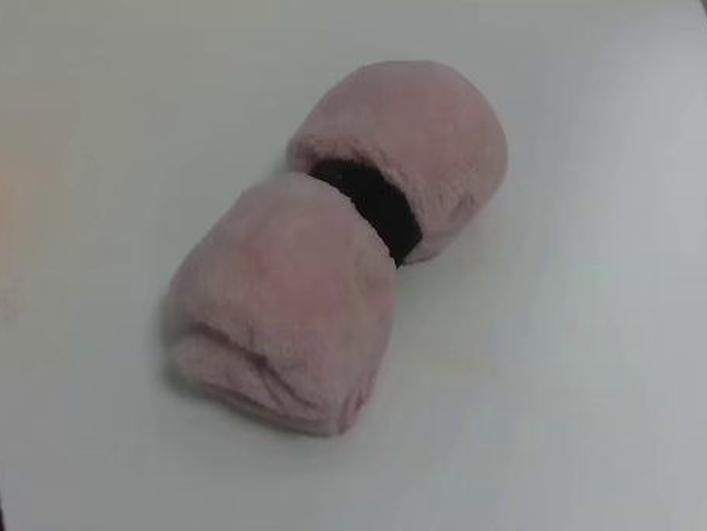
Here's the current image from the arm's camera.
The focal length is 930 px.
Of the spot at x=356, y=50 and the spot at x=417, y=208, is the latter farther from the camera?
=> No
Which of the spot at x=695, y=229 or the spot at x=238, y=460 is the shorter distance from the camera?
=> spot at x=238, y=460
Pick the nearer of the spot at x=208, y=311 and the spot at x=227, y=120.
=> spot at x=208, y=311
Depth estimate for the spot at x=106, y=499, please. I need it in centimeters. Number only.
=> 38.8
Judging from the image, how far is the spot at x=238, y=460 from the spot at x=417, y=208? I need it in centimeters. Number only.
=> 13.3
